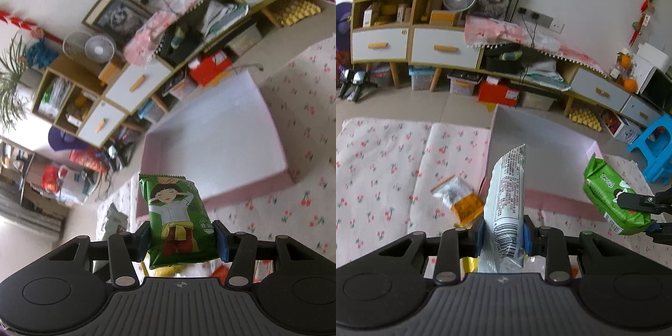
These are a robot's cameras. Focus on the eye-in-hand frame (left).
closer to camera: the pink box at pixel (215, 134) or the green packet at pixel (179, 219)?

green packet

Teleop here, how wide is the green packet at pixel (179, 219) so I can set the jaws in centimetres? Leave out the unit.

4.1

